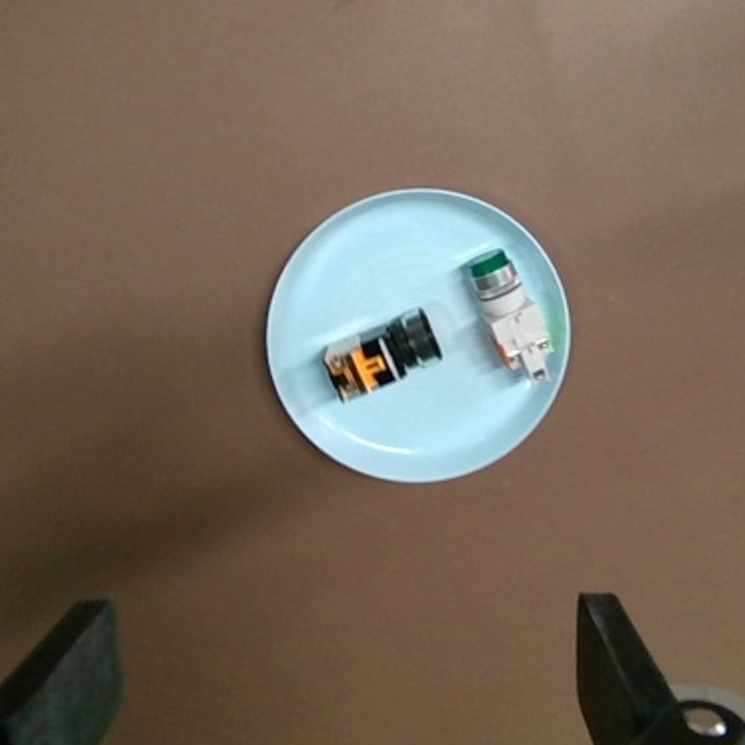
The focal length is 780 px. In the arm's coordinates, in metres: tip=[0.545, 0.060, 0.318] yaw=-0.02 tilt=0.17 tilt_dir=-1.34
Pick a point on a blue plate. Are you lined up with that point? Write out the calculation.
Blue plate: pixel (389, 255)
Going straight down, the gripper lands at: (364, 290)
Offset right in the picture ≈ 0.016 m
Offset up in the picture ≈ 0.021 m
Picture right, in the arm's axes = (cos(yaw), sin(yaw)) = (cos(-0.02), sin(-0.02)) = (1.000, -0.020)
Picture up, in the arm's axes = (-sin(yaw), cos(yaw)) = (0.020, 1.000)
Move = offset right × picture right + offset up × picture up = 0.016 × (1.000, -0.020) + 0.021 × (0.020, 1.000) = (0.016, 0.021) m
New position = tip + move = (0.545, 0.060) + (0.016, 0.021) = (0.561, 0.081) m
Distance to move = √(0.016² + 0.021²) = 0.026 m
Lined up (within 0.02 m)? 0.026 ≥ 0.02, so no
